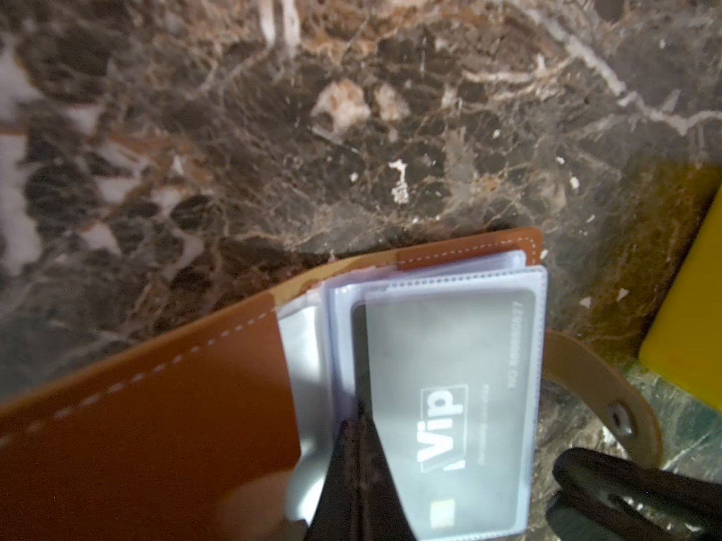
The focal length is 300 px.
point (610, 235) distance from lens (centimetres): 14
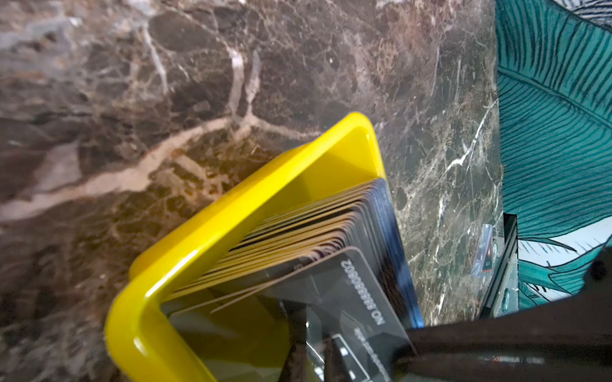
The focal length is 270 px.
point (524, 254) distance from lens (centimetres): 53
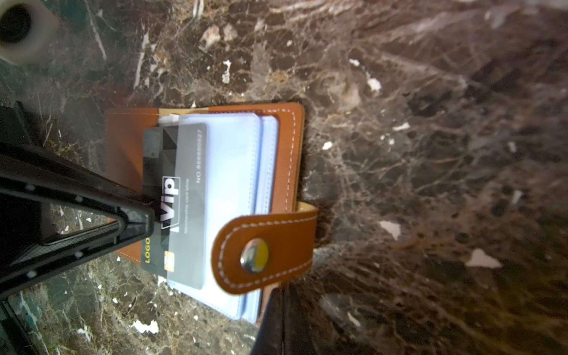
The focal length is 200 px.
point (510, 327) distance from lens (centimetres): 6
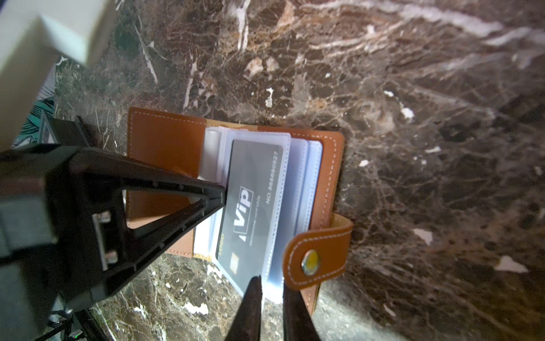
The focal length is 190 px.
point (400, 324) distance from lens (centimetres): 9
